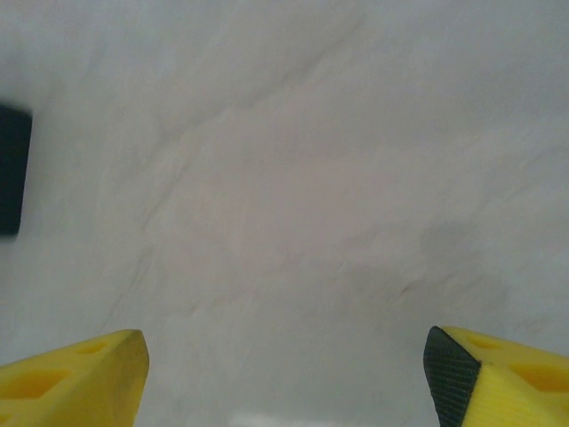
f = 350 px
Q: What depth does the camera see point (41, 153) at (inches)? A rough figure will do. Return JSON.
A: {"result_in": 12}
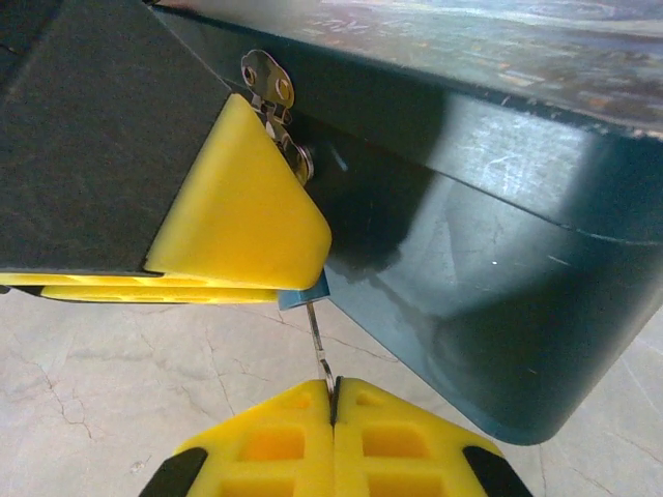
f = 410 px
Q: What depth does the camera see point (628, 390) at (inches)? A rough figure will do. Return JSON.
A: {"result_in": 5}
